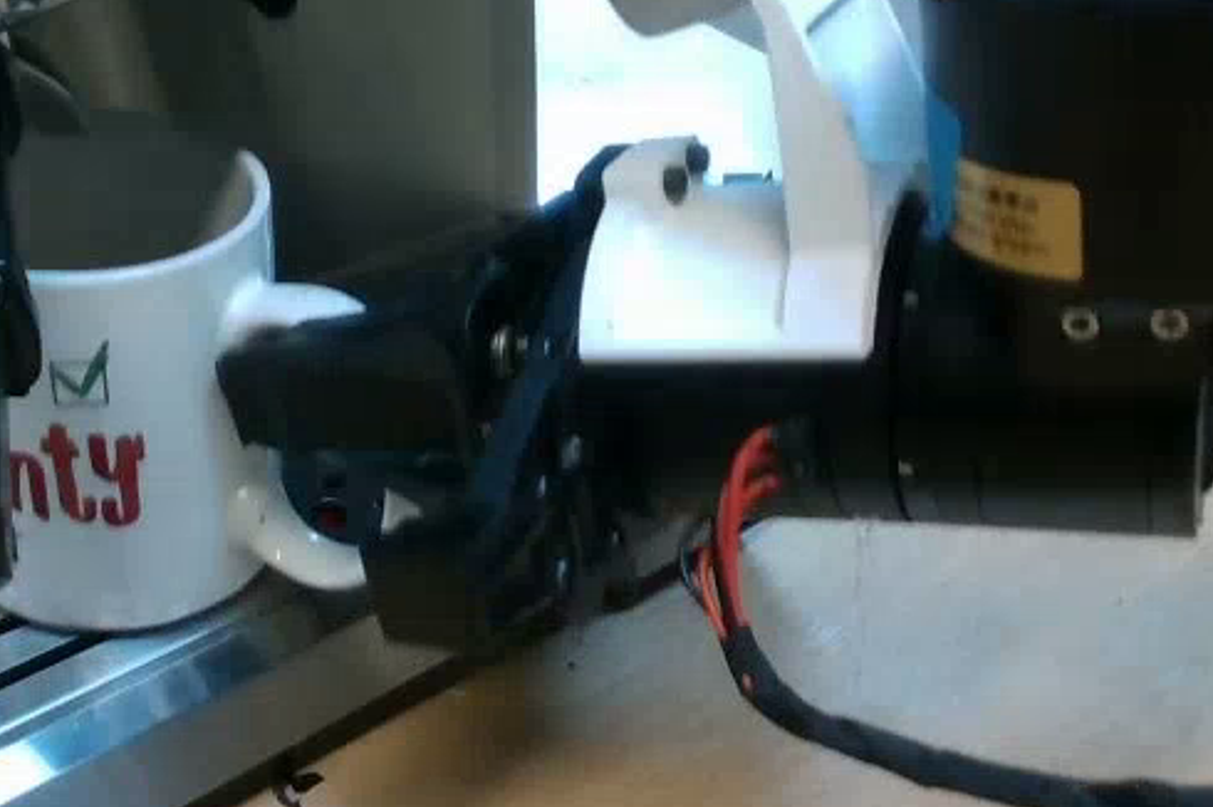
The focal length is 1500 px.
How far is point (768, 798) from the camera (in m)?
0.410
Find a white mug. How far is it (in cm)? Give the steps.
Pixel: (149, 516)
Endpoints: (175, 618), (200, 141)
Span in pixels = sqrt((200 - 175)^2 + (618 - 141)^2) = 478 px
Real span: about 10.8 cm
Depth = focal length * real span / span in pixels = 1500 * 10.8 / 478 = 33.9 cm
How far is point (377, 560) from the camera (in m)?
0.232
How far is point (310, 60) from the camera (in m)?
0.421
